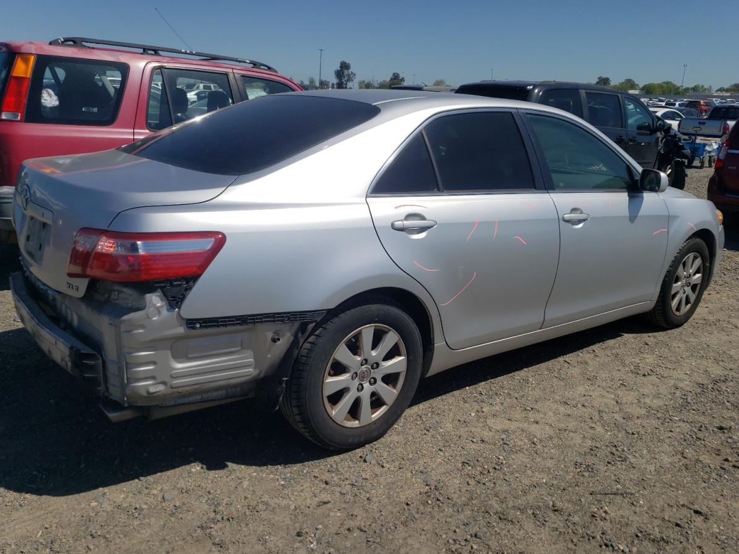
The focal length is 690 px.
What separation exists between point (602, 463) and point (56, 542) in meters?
2.43

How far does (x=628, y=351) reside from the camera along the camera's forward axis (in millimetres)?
4846

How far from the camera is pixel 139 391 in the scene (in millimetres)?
2631

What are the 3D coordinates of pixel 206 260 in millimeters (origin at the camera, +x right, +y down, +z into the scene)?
(-625, -63, 2643)

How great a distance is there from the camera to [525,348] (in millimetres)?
4818

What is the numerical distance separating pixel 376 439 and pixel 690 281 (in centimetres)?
312

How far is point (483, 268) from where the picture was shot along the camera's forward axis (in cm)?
357

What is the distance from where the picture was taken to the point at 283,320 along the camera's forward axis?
2.85 meters

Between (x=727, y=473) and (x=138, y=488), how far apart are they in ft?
9.01

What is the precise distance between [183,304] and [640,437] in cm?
248

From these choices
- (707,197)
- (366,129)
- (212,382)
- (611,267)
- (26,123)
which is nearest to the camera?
(212,382)

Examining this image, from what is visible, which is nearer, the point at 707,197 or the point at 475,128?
the point at 475,128

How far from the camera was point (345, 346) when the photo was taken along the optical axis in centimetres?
309

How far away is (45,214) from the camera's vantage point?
2.96m

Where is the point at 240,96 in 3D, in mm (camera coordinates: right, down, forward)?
(-1266, -1768, 6774)

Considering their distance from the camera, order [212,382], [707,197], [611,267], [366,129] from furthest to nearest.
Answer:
[707,197]
[611,267]
[366,129]
[212,382]

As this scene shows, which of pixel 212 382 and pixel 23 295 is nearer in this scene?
pixel 212 382

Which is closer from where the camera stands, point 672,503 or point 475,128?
point 672,503

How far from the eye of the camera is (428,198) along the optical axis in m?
3.37

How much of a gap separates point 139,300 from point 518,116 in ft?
8.00

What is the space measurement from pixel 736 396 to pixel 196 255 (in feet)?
11.1

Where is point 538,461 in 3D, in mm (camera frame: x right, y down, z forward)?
(821, 896, 3323)

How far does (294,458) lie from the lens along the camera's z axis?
3242 millimetres
